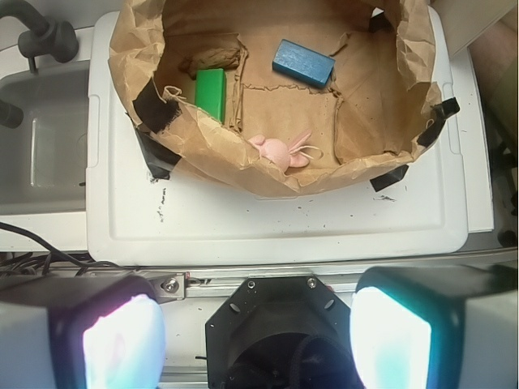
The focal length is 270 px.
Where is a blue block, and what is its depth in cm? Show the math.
Location: (303, 61)
Endpoints: (275, 53), (330, 75)
Size in the image = sqrt((330 - 275)^2 + (75 - 53)^2) = 59 px
True size: about 6.3 cm
Distance from the camera = focal length * true size / size in the image = 270 * 6.3 / 59 = 28.8 cm
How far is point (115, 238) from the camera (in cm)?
28.9
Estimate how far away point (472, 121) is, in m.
0.29
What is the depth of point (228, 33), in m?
0.30
